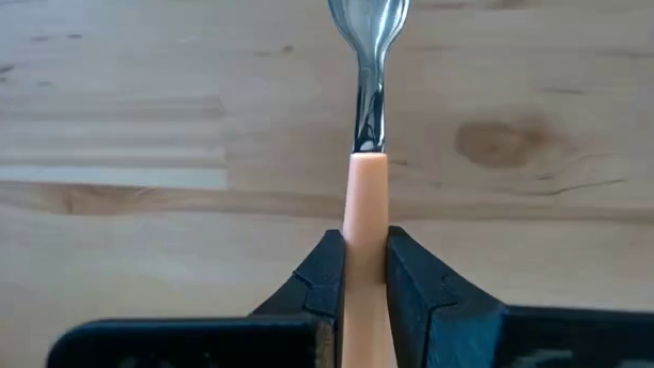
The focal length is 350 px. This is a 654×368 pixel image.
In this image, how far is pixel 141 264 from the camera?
170mm

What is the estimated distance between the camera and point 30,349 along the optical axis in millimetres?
198

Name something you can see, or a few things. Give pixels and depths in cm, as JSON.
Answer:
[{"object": "small metal fork", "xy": [366, 223], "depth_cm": 9.6}]

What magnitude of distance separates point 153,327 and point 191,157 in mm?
127

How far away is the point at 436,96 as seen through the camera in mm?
129

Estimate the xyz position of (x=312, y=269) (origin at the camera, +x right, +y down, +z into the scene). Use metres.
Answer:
(-0.003, 0.019, 0.077)

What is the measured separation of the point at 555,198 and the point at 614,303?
0.173ft

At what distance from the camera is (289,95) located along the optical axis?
0.451ft

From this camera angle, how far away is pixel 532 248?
0.138m

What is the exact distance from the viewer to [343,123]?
5.39 inches

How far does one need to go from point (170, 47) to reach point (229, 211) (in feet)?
0.235

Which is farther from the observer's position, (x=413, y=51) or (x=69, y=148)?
(x=69, y=148)

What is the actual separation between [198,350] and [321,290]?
3.4 centimetres

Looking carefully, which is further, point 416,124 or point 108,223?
point 108,223

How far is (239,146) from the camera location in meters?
0.146

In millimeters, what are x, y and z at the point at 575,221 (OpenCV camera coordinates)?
(96, 15, 133)

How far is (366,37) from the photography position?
9.5 cm
